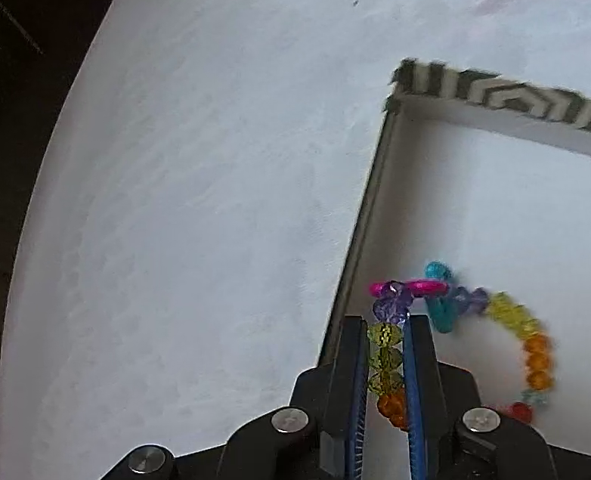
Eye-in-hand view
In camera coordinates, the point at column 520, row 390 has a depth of 13.9 centimetres.
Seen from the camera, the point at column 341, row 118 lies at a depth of 17.9 centimetres.
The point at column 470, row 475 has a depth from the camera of 6.7 centimetres.
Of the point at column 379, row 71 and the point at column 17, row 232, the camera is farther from the point at column 17, row 232.
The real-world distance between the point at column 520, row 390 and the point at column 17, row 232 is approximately 33.6 centimetres.
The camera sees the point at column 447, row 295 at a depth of 14.7 centimetres.
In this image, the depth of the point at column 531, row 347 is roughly 14.0 centimetres.
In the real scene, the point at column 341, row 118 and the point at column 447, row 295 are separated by 8.1 centimetres, point to point.
